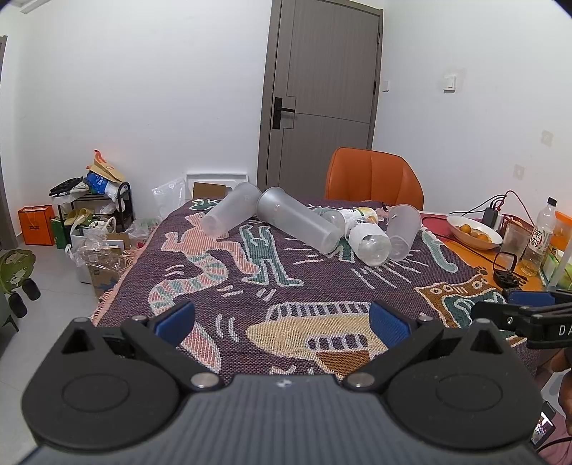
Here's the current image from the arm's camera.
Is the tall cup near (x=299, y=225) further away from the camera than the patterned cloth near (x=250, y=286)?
Yes
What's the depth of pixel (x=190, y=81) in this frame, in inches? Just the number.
58.9
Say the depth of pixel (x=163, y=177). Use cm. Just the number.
175.4
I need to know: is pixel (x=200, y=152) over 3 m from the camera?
No
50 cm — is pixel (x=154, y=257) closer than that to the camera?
Yes
